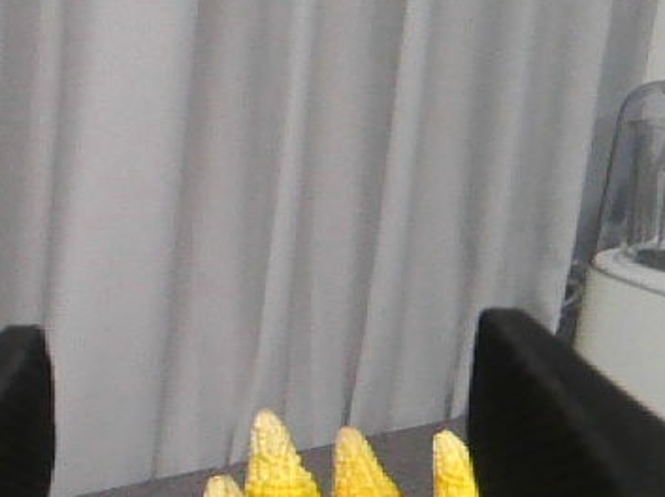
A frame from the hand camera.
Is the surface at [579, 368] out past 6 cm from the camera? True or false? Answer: true
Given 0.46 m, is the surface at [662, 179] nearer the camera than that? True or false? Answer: false
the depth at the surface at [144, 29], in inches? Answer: I'd say 27.2 in.
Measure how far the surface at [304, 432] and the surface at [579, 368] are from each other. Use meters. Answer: Straight line: 0.831 m.
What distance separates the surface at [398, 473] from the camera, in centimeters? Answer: The surface at [398, 473] sits about 88.8 cm away.
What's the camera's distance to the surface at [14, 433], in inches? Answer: 4.0 in.
